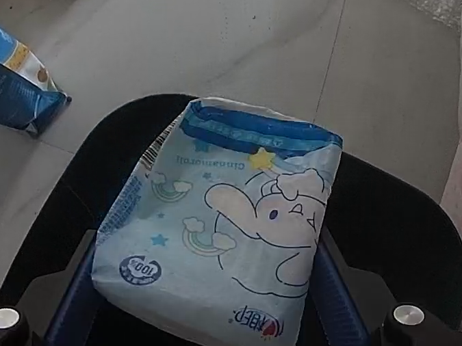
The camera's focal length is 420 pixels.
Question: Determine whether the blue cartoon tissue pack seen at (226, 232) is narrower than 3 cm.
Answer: no

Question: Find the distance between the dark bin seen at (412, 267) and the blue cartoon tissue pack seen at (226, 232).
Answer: The dark bin seen at (412, 267) and the blue cartoon tissue pack seen at (226, 232) are 13.2 cm apart.

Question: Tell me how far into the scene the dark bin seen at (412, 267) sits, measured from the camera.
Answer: In this image, the depth of the dark bin seen at (412, 267) is roughly 18.5 cm.

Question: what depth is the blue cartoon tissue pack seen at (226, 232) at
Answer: Looking through the camera, the blue cartoon tissue pack seen at (226, 232) is about 10.8 cm away.

